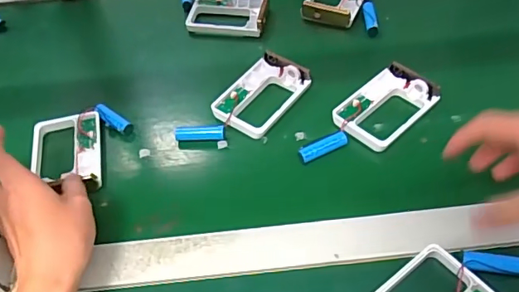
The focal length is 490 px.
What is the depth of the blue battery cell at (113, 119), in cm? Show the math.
Edges: (94, 107), (130, 132)
True size ≈ 4.7 cm
Size in the image = sqrt((130 - 94)^2 + (132 - 107)^2) = 44 px
Depth = focal length * true size / size in the image = 490 * 4.7 / 44 = 52.3 cm
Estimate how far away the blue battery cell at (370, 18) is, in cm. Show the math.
Edges: (366, 0), (374, 36)
True size ≈ 4.6 cm
Size in the image = sqrt((374 - 366)^2 + (36 - 0)^2) = 37 px
Depth = focal length * true size / size in the image = 490 * 4.6 / 37 = 60.9 cm
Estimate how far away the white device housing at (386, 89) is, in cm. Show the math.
Edges: (350, 135), (419, 74)
True size ≈ 9.4 cm
Size in the image = sqrt((419 - 350)^2 + (135 - 74)^2) = 92 px
Depth = focal length * true size / size in the image = 490 * 9.4 / 92 = 50.1 cm
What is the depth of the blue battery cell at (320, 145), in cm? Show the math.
Edges: (301, 156), (346, 135)
True size ≈ 4.9 cm
Size in the image = sqrt((346 - 301)^2 + (156 - 135)^2) = 50 px
Depth = focal length * true size / size in the image = 490 * 4.9 / 50 = 48.0 cm
